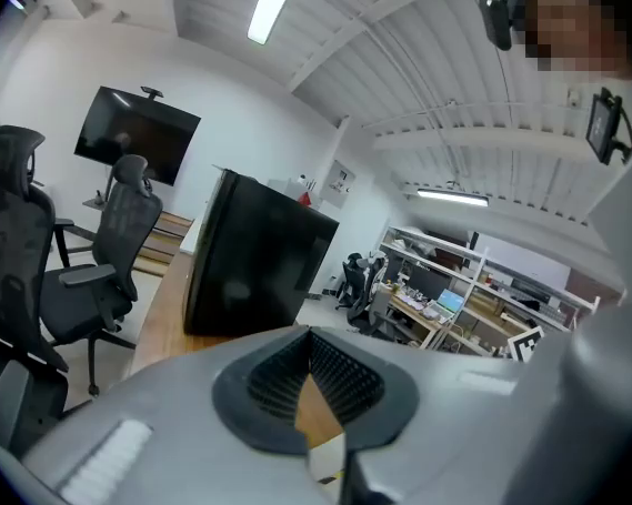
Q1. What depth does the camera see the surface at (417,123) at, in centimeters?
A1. Looks like 164.6 cm.

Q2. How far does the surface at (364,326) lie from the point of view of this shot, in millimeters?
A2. Depth: 1620 mm.

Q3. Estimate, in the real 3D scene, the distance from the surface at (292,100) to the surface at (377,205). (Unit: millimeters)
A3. Approximately 2228 mm.

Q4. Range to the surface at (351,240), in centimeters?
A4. About 286.1 cm from the camera.

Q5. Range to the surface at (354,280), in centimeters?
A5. Roughly 253.0 cm.

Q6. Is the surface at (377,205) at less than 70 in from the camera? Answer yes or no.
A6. No.

